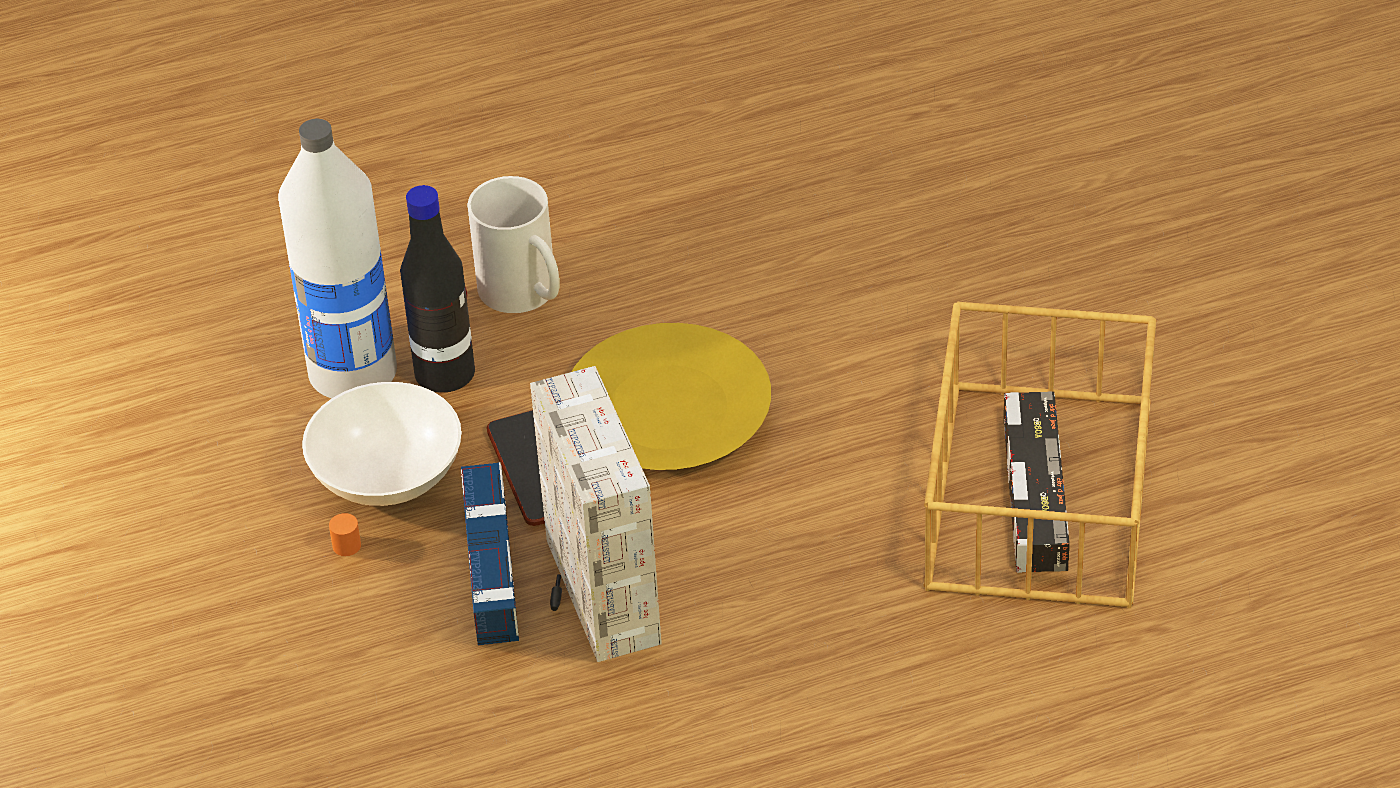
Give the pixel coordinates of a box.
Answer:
[597,513]

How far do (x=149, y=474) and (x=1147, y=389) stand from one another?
0.954 metres

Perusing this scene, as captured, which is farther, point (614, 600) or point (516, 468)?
point (516, 468)

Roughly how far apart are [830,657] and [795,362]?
38.2 cm

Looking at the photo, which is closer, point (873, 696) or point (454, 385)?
point (873, 696)

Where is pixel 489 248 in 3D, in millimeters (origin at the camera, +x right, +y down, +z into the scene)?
(-207, -143, 3411)

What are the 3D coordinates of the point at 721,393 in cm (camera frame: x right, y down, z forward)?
(2.1, 0.0, 336.9)

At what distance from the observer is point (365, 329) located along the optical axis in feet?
10.927

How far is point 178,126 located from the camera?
3693mm

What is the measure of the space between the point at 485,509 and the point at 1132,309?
0.692 m

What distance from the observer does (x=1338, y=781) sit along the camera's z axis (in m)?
3.006

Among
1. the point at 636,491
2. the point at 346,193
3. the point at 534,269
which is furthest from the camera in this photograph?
the point at 534,269

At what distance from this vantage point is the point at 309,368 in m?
3.388

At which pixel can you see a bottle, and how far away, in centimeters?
(435,299), 330.3 centimeters

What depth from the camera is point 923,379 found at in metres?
3.377

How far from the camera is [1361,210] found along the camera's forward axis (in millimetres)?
3523

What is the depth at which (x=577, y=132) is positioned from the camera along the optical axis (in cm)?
365.9

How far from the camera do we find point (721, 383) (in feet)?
11.080

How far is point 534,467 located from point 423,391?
0.433 ft
